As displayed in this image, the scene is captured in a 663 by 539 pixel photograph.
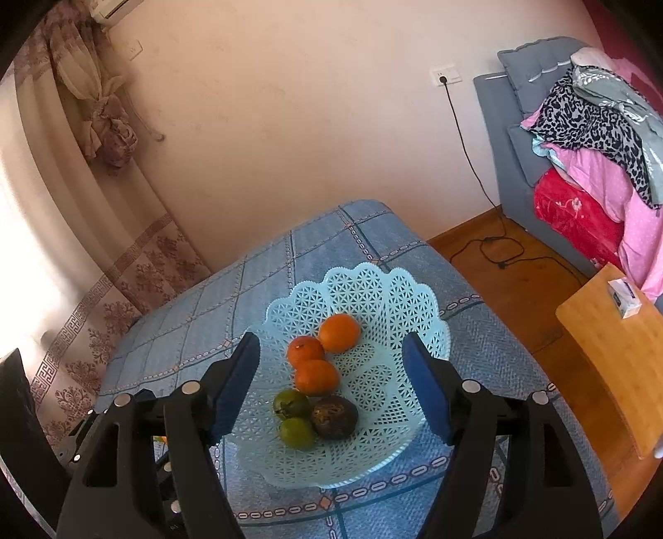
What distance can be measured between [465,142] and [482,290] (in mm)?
773

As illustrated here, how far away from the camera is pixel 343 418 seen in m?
0.18

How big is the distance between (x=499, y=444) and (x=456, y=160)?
4.474ft

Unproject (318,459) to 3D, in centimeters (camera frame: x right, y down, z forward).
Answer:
(-0.8, 14.5, 15.9)

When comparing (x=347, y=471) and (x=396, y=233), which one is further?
(x=396, y=233)

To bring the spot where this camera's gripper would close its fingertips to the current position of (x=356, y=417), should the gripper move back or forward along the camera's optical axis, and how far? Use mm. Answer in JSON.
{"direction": "forward", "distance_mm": 52}

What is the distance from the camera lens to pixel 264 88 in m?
0.87

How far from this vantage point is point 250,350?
0.10m

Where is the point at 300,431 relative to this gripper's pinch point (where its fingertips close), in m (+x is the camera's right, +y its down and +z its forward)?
(-0.024, 0.090, 0.044)

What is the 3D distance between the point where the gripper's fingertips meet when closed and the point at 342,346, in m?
0.12

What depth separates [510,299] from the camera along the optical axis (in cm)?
92.0

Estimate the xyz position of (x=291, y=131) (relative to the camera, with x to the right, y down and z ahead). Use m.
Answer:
(-0.166, -0.619, 0.989)

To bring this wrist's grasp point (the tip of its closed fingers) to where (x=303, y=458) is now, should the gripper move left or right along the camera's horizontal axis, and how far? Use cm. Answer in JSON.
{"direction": "left", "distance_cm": 2.1}

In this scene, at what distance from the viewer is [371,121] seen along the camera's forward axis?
1.00 meters

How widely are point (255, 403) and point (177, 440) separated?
0.19 metres

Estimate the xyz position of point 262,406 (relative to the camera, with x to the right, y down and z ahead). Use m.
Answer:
(-0.066, 0.132, 0.221)

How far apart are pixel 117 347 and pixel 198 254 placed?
76.3cm

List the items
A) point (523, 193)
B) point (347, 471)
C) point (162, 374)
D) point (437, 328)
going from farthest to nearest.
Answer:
point (523, 193)
point (162, 374)
point (437, 328)
point (347, 471)

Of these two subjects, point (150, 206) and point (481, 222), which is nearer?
point (150, 206)

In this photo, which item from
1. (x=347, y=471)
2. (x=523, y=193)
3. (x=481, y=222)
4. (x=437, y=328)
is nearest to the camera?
(x=347, y=471)

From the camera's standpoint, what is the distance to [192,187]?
1.04m

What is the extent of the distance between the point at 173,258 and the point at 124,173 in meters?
0.51

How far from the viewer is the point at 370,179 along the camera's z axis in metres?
1.15

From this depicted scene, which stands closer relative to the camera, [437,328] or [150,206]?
[437,328]

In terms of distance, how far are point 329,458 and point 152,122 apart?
1.36 meters

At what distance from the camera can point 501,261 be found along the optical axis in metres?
1.09

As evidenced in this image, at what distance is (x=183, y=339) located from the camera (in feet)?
1.38
